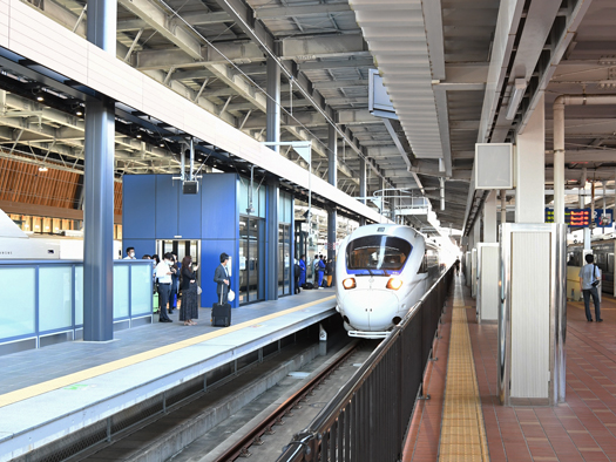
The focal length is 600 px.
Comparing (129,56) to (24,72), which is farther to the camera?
(129,56)

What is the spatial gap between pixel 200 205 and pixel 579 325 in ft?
32.7

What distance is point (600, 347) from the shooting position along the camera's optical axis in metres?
10.3

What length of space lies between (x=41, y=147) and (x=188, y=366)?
84.1 feet

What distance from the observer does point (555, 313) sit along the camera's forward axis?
631 cm

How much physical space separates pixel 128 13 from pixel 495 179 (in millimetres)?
13334

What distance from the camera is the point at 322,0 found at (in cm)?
1505

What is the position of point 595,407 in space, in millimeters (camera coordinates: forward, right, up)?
(6250, 3053, -1877)

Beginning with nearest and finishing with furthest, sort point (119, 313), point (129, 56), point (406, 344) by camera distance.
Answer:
point (406, 344) → point (119, 313) → point (129, 56)

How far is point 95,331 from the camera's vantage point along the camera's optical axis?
33.7 ft

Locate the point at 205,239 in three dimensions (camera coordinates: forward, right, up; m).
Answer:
(16.32, -2.71, -0.23)

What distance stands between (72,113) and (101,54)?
1.89 m

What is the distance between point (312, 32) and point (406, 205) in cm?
2451

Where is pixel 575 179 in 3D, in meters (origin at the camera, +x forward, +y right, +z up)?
(16.90, 7.67, 1.46)

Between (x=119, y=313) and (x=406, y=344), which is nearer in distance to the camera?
(x=406, y=344)

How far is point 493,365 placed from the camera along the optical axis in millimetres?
8793

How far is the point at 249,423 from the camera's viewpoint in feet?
29.0

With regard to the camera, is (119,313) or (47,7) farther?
(47,7)

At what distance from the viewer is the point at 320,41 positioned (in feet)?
56.9

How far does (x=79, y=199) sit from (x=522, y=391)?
29154mm

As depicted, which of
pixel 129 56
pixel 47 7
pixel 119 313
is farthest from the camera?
pixel 129 56

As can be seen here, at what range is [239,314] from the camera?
14801 millimetres

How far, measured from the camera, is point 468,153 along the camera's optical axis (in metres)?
13.5
